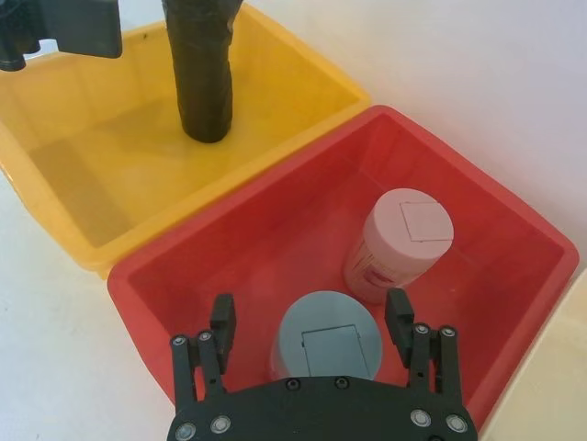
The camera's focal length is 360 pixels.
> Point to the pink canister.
(399, 239)
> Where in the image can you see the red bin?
(183, 248)
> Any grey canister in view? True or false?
true
